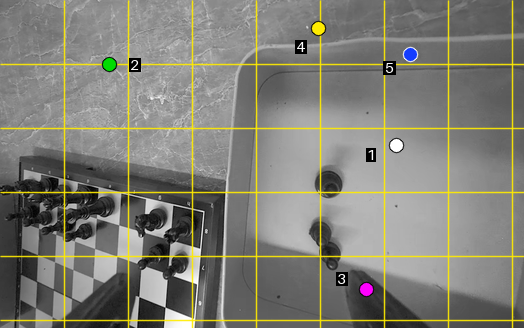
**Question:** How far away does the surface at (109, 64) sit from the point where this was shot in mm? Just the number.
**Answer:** 230

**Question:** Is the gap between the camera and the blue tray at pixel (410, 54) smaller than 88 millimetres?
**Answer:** No.

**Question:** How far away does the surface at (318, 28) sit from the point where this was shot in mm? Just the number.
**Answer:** 182

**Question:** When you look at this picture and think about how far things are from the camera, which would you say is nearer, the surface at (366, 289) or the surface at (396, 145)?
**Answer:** surface at (366, 289)

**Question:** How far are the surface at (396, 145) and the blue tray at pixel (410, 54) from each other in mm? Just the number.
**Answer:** 60

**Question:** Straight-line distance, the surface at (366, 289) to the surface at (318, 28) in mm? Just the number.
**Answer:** 173

